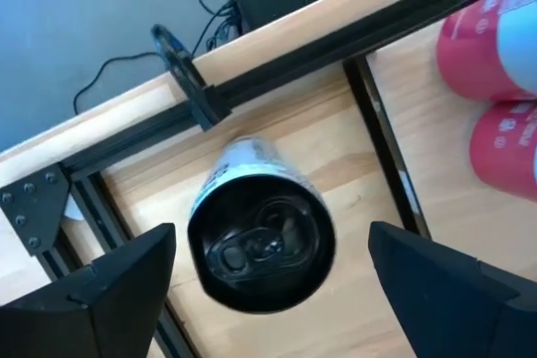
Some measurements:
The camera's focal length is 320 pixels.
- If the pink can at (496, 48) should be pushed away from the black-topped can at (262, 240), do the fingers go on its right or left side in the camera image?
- left
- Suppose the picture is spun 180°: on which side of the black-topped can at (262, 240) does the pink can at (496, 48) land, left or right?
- left
